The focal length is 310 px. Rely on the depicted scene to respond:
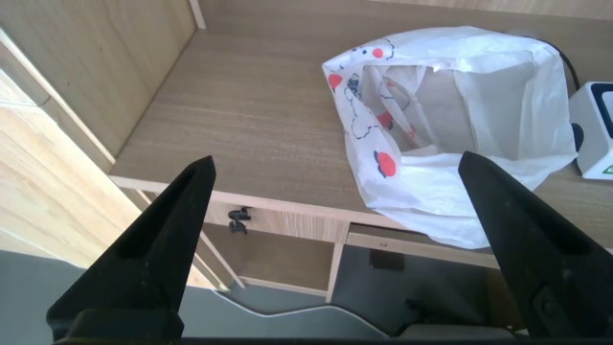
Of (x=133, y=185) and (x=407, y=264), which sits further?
(x=407, y=264)

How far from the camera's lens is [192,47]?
21.78 inches

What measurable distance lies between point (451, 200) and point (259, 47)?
42.0 cm

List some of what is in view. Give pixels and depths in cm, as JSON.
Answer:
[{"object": "shopping bag", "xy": [450, 125], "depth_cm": 44.9}]

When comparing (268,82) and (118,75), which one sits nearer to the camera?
(118,75)

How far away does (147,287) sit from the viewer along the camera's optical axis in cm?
8.0

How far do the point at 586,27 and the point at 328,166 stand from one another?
24.02 inches

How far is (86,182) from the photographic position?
0.453 meters

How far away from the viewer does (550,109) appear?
0.380m

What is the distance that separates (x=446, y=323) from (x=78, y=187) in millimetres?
1021

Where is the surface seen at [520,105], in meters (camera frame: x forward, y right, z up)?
(0.424, 0.293, 0.101)

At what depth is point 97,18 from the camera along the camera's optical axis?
36.5 centimetres

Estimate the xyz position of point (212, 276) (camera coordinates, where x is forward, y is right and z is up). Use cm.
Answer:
(86.5, -25.7, -26.6)

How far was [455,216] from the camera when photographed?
0.320m

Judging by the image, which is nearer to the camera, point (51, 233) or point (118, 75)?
point (118, 75)

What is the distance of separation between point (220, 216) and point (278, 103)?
19.4 cm

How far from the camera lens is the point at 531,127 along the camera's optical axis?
39.4 centimetres

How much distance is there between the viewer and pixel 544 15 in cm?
61.3
